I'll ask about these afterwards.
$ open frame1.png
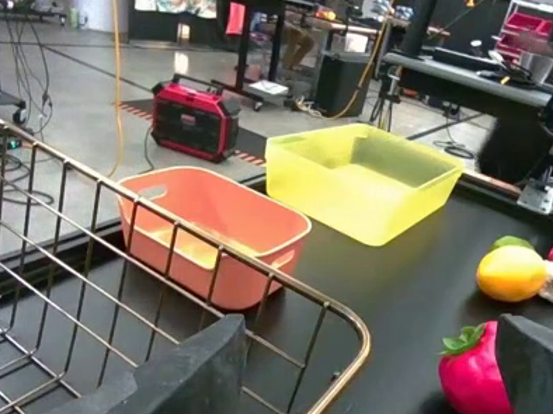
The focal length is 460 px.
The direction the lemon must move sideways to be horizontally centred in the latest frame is left.
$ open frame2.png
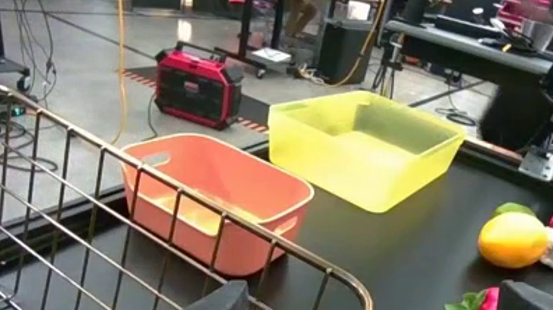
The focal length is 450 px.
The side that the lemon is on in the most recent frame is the right.
